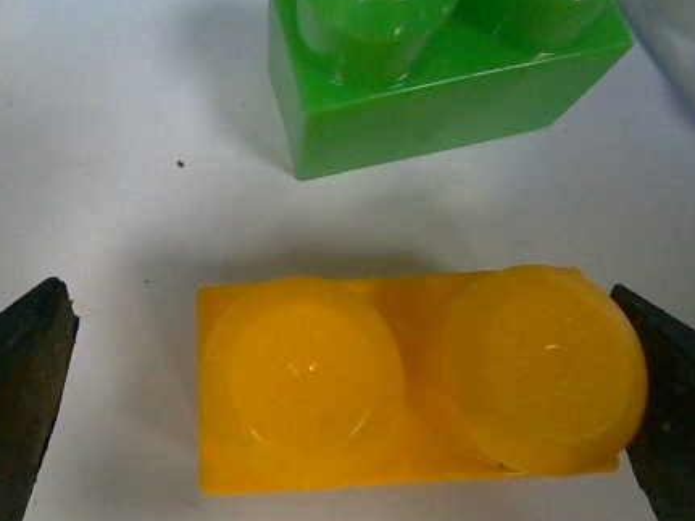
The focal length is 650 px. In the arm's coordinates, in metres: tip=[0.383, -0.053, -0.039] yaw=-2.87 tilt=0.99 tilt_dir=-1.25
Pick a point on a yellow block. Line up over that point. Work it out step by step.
Yellow block: pixel (416, 384)
Spot straight below the gripper: (334, 301)
Error right in the picture ≈ 0.011 m
Error up in the picture ≈ -0.013 m
Picture right, in the arm's axes = (cos(yaw), sin(yaw)) = (cos(-2.87), sin(-2.87)) = (-0.963, -0.268)
Picture up, in the arm's axes = (-sin(yaw), cos(yaw)) = (0.268, -0.963)
Move = error right · picture right + error up · picture up = 0.011 · (-0.963, -0.268) + (-0.013) · (0.268, -0.963) = (-0.014, 0.010) m
New position = tip + move = (0.383, -0.053) + (-0.014, 0.010) = (0.369, -0.043) m
Distance to move = √((-0.014)² + 0.010²) = 0.017 m
Lined up before moving (within 0.02 m)? 0.017 < 0.02, so yes
